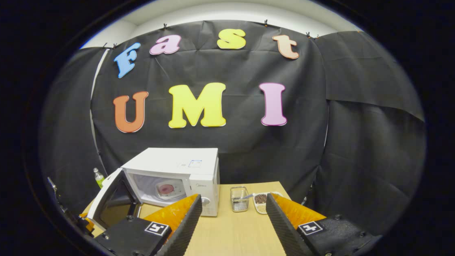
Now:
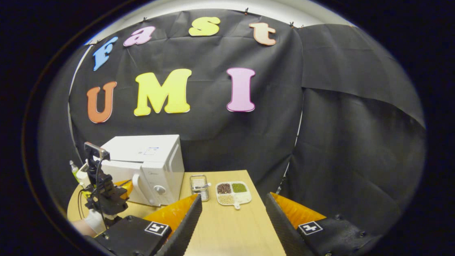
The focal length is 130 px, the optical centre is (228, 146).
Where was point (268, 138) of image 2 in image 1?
[299, 150]
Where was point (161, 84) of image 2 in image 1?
[196, 97]
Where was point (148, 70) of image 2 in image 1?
[181, 82]
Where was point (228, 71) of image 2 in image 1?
[261, 86]
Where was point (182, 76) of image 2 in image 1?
[217, 90]
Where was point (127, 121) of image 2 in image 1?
[160, 132]
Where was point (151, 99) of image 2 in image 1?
[186, 111]
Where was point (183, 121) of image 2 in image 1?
[218, 134]
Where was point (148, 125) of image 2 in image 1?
[183, 138]
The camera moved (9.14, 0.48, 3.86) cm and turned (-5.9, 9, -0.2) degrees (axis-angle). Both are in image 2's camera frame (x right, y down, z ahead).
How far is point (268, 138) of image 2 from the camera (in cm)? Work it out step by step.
Same point in image 1: (299, 150)
Lens distortion: too large to triangulate
Depth by eye ≈ 86.2 cm
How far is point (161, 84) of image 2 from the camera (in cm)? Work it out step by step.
Same point in image 1: (196, 97)
Lens distortion: too large to triangulate
Depth by eye ≈ 61.0 cm
